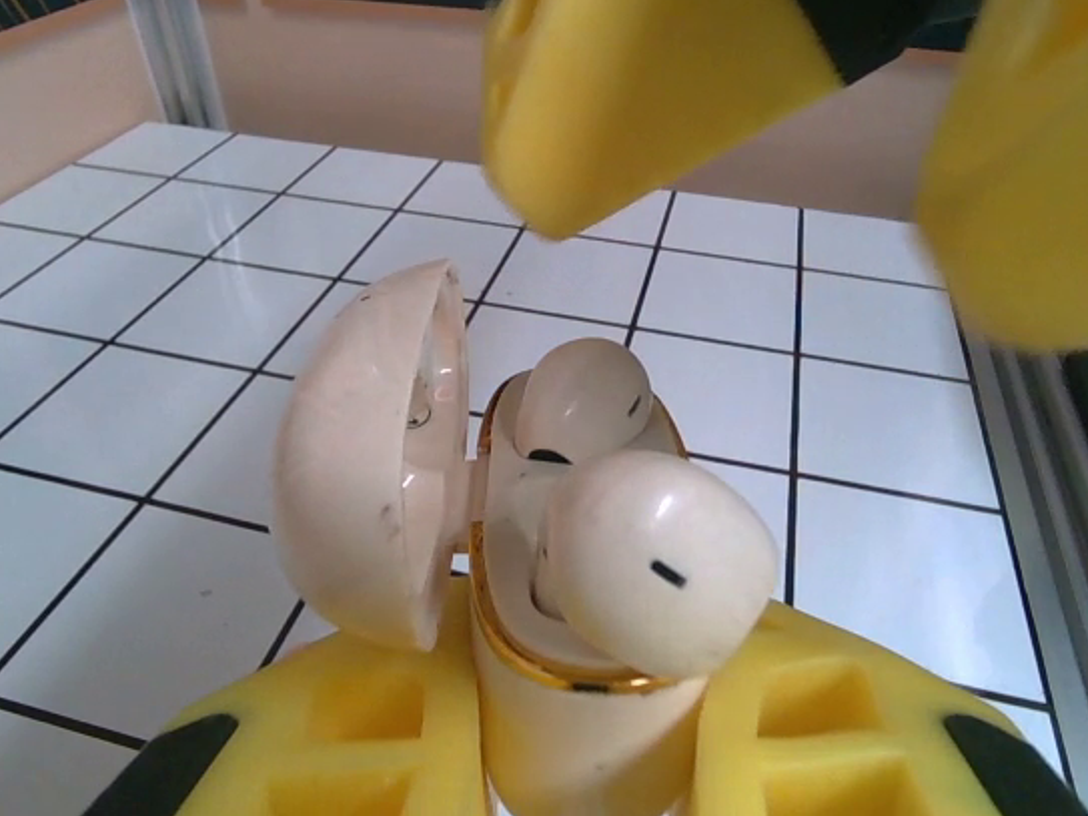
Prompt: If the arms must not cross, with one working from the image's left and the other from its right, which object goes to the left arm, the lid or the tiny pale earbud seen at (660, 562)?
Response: the lid

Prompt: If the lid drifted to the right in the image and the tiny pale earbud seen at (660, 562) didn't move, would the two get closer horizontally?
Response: yes

